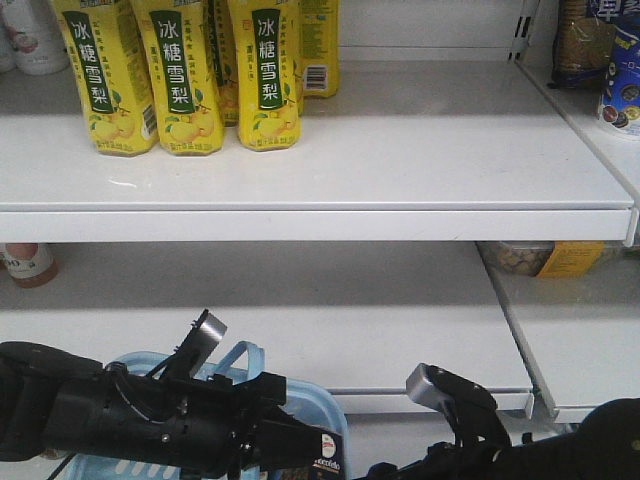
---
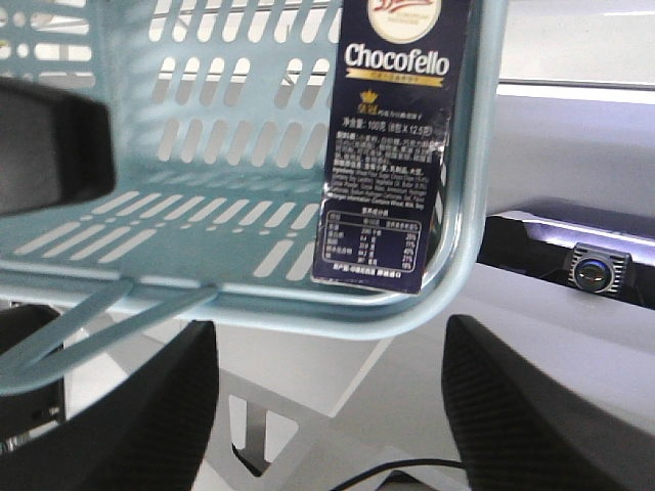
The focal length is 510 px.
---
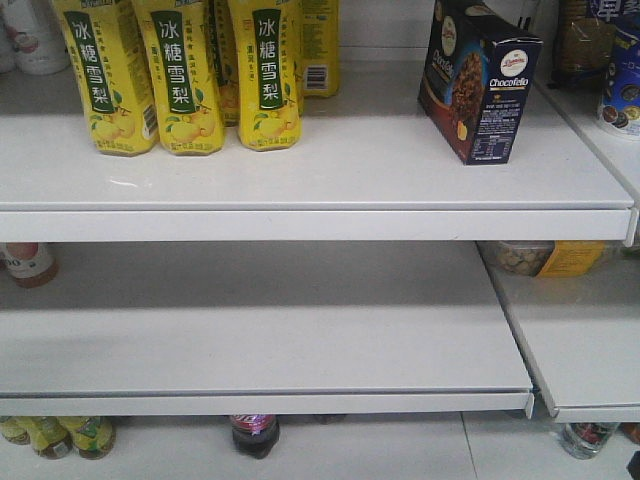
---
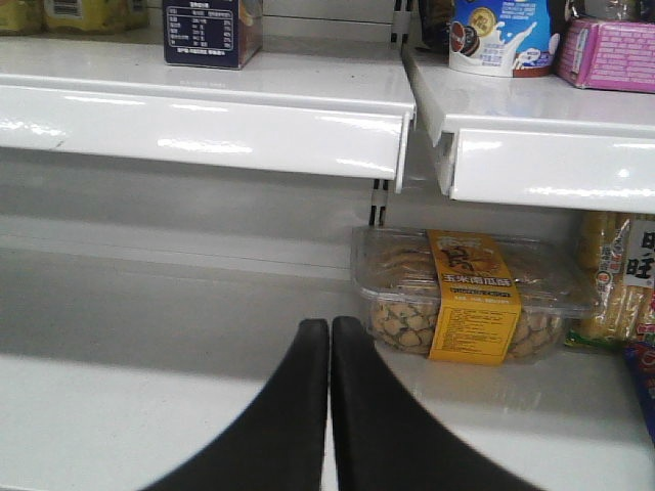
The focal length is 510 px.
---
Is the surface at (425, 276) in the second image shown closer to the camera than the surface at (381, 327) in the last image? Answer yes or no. Yes
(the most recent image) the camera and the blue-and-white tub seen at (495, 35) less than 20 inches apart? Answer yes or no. Yes
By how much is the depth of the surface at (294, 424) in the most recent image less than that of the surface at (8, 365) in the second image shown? 3.5 inches
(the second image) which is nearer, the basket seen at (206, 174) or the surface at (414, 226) The surface at (414, 226)
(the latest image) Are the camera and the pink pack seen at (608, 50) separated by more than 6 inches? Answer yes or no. Yes
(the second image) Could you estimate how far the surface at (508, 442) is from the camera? 3.3 inches
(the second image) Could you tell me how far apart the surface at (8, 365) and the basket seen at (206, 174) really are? 8.4 inches
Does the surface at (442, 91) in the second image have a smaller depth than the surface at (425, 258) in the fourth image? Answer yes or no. Yes
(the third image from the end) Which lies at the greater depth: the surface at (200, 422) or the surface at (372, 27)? The surface at (372, 27)
